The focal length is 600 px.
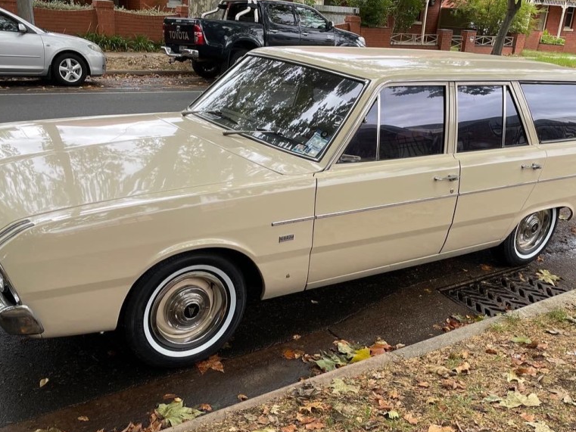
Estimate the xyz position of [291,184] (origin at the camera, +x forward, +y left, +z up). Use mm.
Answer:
(3576, -22, 190)

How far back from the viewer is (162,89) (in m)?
13.8

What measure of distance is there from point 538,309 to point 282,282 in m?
2.00

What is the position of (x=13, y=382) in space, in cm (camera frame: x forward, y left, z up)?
(340, 158, -96)

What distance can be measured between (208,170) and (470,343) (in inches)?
79.5

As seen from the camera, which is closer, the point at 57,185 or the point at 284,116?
the point at 57,185

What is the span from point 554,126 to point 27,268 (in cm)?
429

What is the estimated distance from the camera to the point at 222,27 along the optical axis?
14.1m

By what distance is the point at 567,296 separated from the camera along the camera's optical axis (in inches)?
184

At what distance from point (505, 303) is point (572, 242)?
80.3 inches

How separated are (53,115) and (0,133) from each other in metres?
6.28

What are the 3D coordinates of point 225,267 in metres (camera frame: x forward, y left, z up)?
(3.52, 0.37, -0.30)

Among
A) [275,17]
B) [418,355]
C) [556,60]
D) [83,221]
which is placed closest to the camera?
[83,221]

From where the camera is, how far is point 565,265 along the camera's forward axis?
5760 mm

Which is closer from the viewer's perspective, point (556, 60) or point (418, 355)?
point (418, 355)

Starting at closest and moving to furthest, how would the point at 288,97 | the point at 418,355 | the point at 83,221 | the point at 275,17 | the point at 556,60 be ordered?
the point at 83,221 → the point at 418,355 → the point at 288,97 → the point at 275,17 → the point at 556,60

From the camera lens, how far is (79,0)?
85.2ft

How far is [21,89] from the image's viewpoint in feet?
40.4

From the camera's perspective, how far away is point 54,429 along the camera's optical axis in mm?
3054

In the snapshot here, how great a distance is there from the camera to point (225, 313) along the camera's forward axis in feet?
12.1

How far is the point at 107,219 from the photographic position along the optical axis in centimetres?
298

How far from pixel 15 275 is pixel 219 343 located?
53.4 inches
